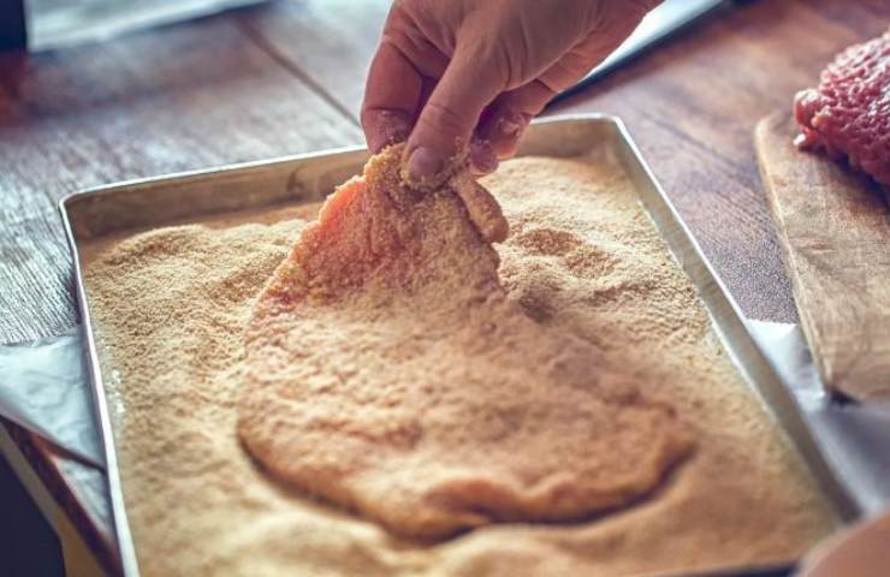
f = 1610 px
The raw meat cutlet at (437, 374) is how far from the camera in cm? 63.9
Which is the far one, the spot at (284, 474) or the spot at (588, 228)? spot at (588, 228)
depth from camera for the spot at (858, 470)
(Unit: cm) 63.9
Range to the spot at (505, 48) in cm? 69.5
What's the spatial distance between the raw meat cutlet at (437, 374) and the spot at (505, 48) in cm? 15.2
